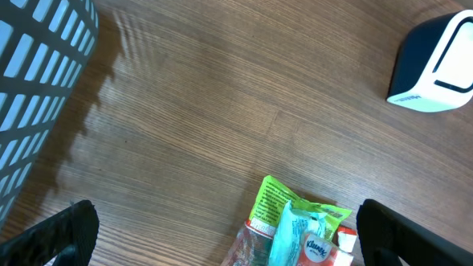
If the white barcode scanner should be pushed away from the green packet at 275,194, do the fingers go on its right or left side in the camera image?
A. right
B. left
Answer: B.
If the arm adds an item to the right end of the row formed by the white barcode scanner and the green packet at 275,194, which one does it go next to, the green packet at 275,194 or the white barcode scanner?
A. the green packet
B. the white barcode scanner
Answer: B.
